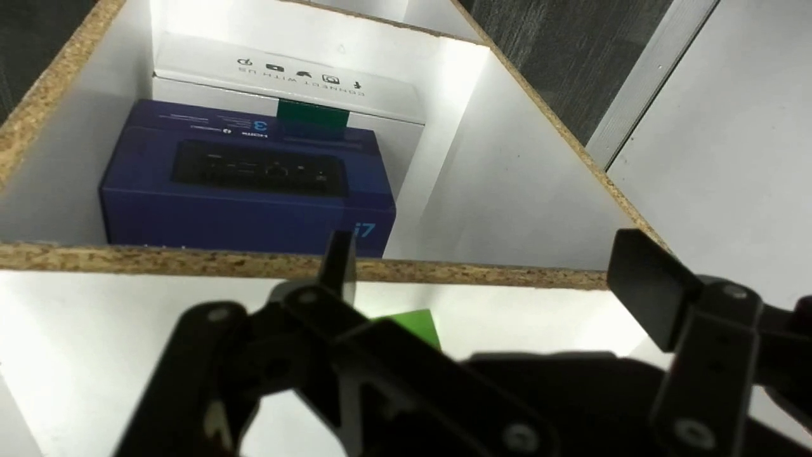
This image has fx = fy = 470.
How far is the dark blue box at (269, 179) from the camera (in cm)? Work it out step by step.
Physical size ≈ 17.0 cm
Opposite edges: (106, 170), (389, 186)
Size in pixels = √((389 − 106)² + (186 − 170)²) = 283 px
Distance = focal length × physical size ÷ size in pixels = 470 × 17.0 ÷ 283 = 28.2 cm
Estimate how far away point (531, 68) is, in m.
1.40
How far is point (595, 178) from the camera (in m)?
0.28
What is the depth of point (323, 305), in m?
0.11
